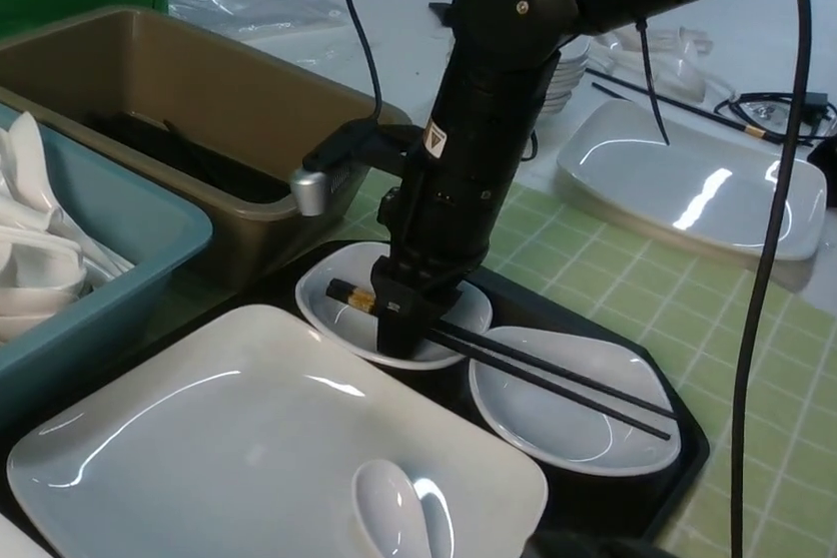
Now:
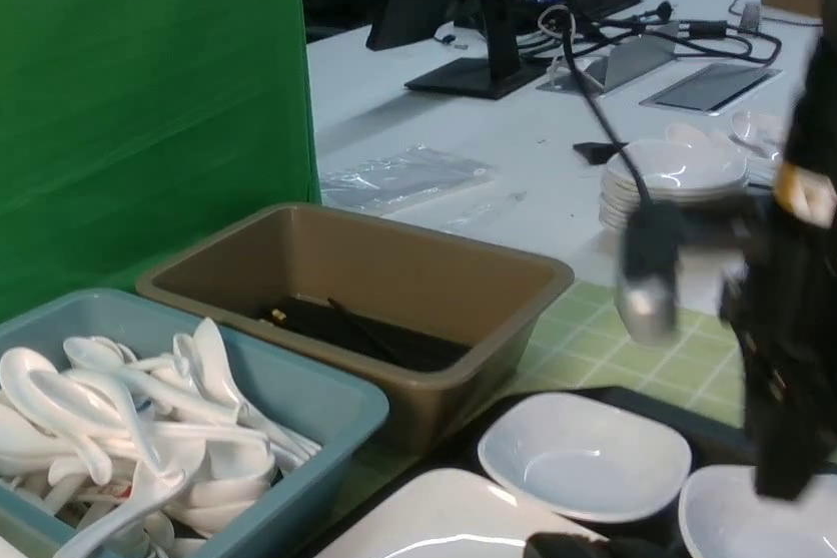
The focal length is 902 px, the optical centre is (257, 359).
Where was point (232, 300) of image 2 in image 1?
[58, 102]
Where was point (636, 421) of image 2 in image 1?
hidden
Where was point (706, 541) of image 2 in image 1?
[490, 396]
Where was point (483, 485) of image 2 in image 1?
[296, 325]
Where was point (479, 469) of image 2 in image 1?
[294, 308]
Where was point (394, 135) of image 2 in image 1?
out of view
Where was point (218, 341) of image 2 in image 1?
[36, 139]
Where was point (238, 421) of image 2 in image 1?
[50, 228]
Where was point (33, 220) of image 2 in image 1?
out of view
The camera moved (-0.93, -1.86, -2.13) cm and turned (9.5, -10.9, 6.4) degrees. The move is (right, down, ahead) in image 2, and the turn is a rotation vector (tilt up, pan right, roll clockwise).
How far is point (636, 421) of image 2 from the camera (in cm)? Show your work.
Match in image 1: hidden, so can't triangulate
Estimated depth ≈ 64.8 cm
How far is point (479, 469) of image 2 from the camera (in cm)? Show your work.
Match in image 1: (294, 308)
Lens distortion: small
Without the rotation = (294, 308) rotated by (-9.5, 10.9, -6.4) degrees = (472, 445)
Shift in y = 445 - 469 = -24 px
Pixels from centre = 445 - 359 = 86 px
Depth = (focal length · move down - pixels from centre · move ahead) / shift = (902 · (-1.86) - 86 · (-2.13)) / (-24) = (-1677.72 - (-183.18)) / (-24) = -1494.54 / (-24) = 62.3 cm
